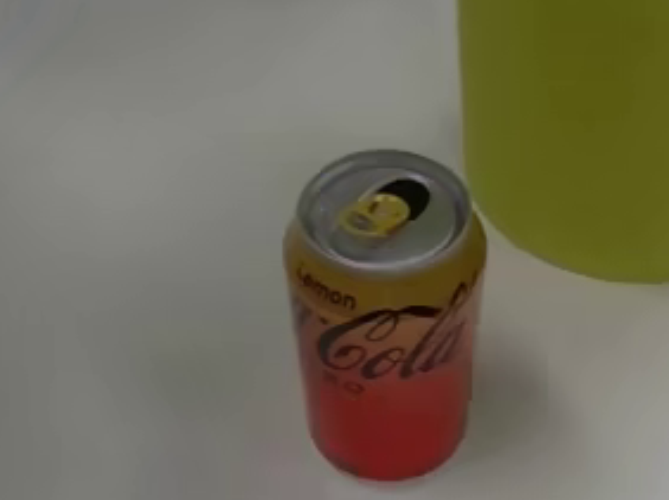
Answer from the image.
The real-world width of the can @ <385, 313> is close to 0.060 m.
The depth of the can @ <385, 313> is 0.283 m.
